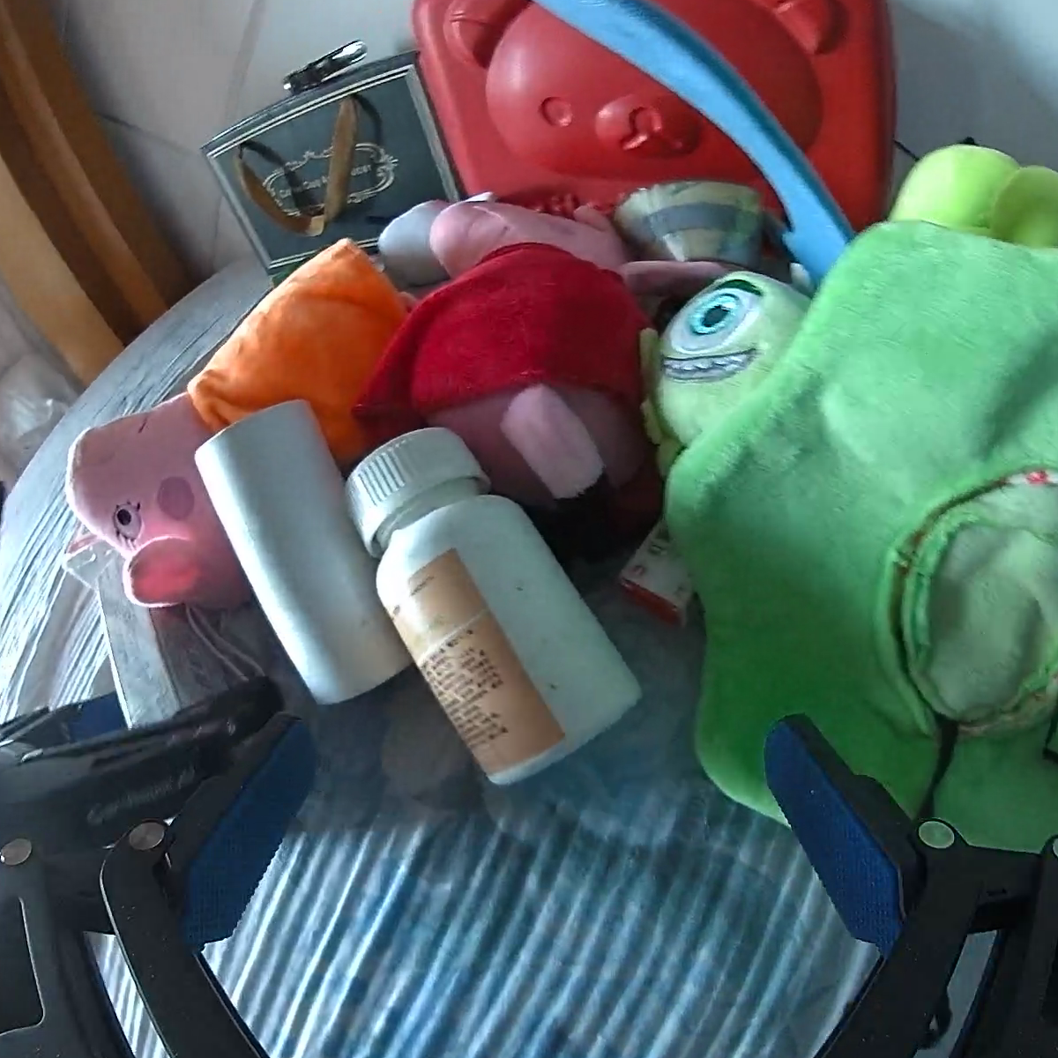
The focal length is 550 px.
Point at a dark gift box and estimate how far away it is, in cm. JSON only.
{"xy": [367, 125], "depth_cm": 30.1}
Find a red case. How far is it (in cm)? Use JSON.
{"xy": [548, 122], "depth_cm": 23.7}
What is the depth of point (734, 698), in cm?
15.0
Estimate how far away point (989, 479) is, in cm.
10.4
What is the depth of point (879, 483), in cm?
12.3
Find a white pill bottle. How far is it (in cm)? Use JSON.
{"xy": [518, 663], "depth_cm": 13.2}
